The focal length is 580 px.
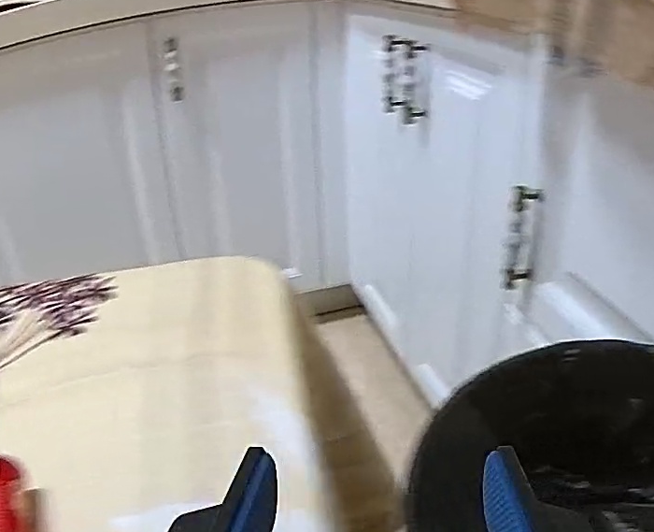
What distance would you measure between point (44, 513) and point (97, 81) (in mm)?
919

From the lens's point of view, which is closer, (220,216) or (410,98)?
(410,98)

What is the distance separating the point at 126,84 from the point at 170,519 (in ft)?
3.07

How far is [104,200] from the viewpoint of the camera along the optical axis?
3.450ft

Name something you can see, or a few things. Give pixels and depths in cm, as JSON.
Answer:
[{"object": "black trash bin", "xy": [621, 391], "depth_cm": 36.2}]

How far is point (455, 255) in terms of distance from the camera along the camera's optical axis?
767 millimetres

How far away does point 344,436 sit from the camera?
0.39 m

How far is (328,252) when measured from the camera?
1.27 m

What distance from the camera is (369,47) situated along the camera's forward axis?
91.2 centimetres

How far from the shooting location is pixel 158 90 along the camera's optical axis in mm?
986

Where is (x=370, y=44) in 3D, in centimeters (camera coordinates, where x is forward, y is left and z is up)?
(91.0, -6.6, 37.0)

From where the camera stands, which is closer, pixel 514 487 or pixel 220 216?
pixel 514 487

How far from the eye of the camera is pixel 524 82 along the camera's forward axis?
1.778 feet

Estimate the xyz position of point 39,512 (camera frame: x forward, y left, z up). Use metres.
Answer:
(0.186, 0.113, -0.090)

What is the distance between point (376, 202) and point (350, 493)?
0.69 meters

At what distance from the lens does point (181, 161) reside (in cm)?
106.7

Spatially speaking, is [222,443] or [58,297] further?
[58,297]

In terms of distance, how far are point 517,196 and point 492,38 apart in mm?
184
